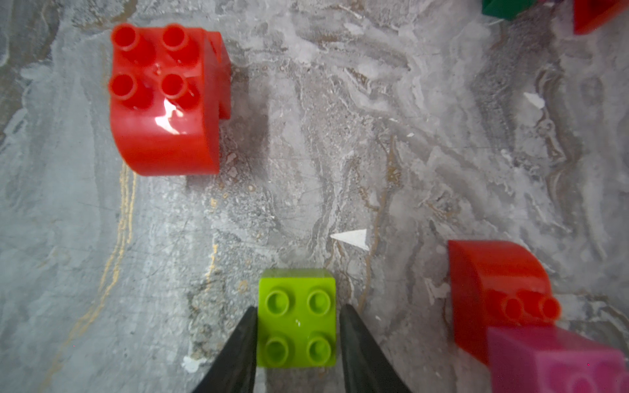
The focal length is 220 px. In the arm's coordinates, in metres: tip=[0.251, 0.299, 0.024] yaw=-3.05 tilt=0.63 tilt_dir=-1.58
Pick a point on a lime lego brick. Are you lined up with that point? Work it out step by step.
Lime lego brick: at (297, 318)
Going straight down, the gripper lands at: (303, 319)
Error right in the image ≈ -0.003 m
Error up in the image ≈ 0.003 m
Image right, in the arm's axes = (cos(yaw), sin(yaw)) = (cos(-3.05), sin(-3.05)) = (-0.996, -0.091)
Image up, in the arm's axes = (-sin(yaw), cos(yaw)) = (0.091, -0.996)
Move = error right × image right + error up × image up = -0.003 × (-0.996, -0.091) + 0.003 × (0.091, -0.996) = (0.003, -0.003) m
Goal = tip + move = (0.251, 0.299) + (0.003, -0.003) = (0.254, 0.296) m
Distance to move = √(0.003² + (-0.003)²) = 0.004 m
Lined up (within 0.02 m)? 0.004 < 0.02, so yes
